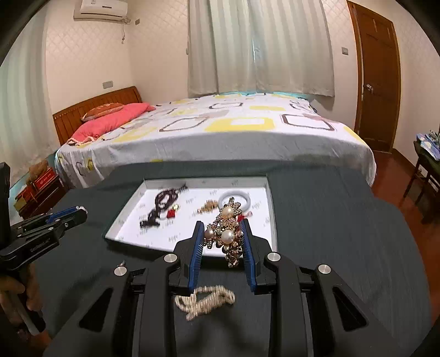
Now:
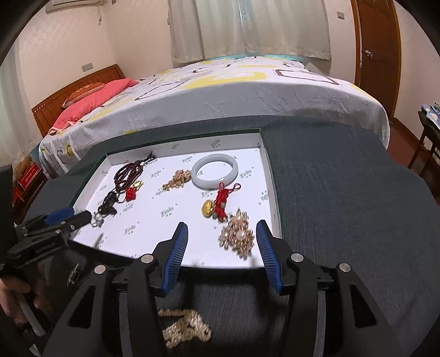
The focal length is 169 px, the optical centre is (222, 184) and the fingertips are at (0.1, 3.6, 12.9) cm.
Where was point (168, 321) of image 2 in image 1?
[204, 294]
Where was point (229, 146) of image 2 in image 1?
[244, 185]
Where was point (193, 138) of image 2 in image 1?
[217, 177]
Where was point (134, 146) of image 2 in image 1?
[169, 177]
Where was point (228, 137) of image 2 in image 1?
[243, 179]
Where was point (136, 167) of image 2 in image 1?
[172, 193]
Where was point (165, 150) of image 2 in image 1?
[195, 183]
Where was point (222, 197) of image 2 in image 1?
[240, 220]
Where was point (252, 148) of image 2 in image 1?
[260, 187]
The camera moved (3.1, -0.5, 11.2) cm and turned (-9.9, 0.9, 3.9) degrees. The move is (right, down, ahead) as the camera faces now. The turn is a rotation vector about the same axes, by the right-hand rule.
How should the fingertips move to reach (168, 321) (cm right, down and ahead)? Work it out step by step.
Match in image 1: (204, 294)
Lens distortion: too large to triangulate
Depth ≈ 11.2 cm
Right of the camera ≈ -5.1 cm
Down from the camera ≈ 12.8 cm
Offset = (right, down, depth) - fingertips = (-5.1, 12.8, 11.2) - (0.1, 3.6, 12.9) = (-5.2, 9.2, -1.7) cm
Is that point where the fingertips would close? no
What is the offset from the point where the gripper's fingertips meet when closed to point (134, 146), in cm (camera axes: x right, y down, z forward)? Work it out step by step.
Match in image 1: (169, 177)
Lens distortion: too large to triangulate
Depth ≈ 29.3 cm
Right of the camera ≈ -17.3 cm
Down from the camera ≈ -7.3 cm
Offset = (right, down, depth) - fingertips = (-17.3, -7.3, 29.3) - (0.1, 3.6, 12.9) = (-17.4, -10.9, 16.4) cm
Is that point where the fingertips would close? no
